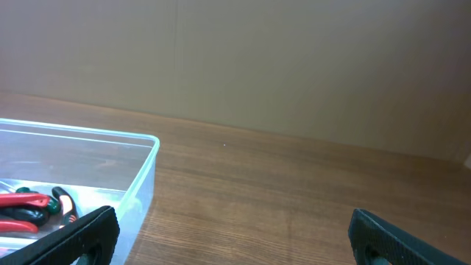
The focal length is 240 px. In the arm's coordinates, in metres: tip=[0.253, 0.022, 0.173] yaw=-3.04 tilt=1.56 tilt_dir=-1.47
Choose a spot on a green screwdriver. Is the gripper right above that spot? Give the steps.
Green screwdriver: at (53, 208)
Going straight down, the gripper lands: below the picture
Offset right in the picture ≈ -0.210 m
Offset up in the picture ≈ 0.158 m
Picture right, in the arm's axes = (cos(yaw), sin(yaw)) = (cos(-3.04), sin(-3.04)) = (-0.995, -0.101)
Picture up, in the arm's axes = (-sin(yaw), cos(yaw)) = (0.101, -0.995)
Move = offset right × picture right + offset up × picture up = -0.210 × (-0.995, -0.101) + 0.158 × (0.101, -0.995) = (0.225, -0.136) m
Target = tip + move = (0.253, 0.022) + (0.225, -0.136) = (0.478, -0.114) m
Length of the move = √(0.225² + (-0.136)²) = 0.263 m
Lined up (within 0.02 m)? 0.263 ≥ 0.02, so no
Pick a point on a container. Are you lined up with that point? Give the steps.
Container: at (93, 161)
Going straight down, the gripper lands: below the picture
Offset right in the picture ≈ -0.186 m
Offset up in the picture ≈ 0.218 m
Picture right, in the arm's axes = (cos(yaw), sin(yaw)) = (cos(-3.04), sin(-3.04)) = (-0.995, -0.101)
Picture up, in the arm's axes = (-sin(yaw), cos(yaw)) = (0.101, -0.995)
Move = offset right × picture right + offset up × picture up = -0.186 × (-0.995, -0.101) + 0.218 × (0.101, -0.995) = (0.207, -0.198) m
Target = tip + move = (0.253, 0.022) + (0.207, -0.198) = (0.460, -0.176) m
Length of the move = √(0.207² + (-0.198)²) = 0.286 m
Lined up (within 0.02 m)? 0.286 ≥ 0.02, so no
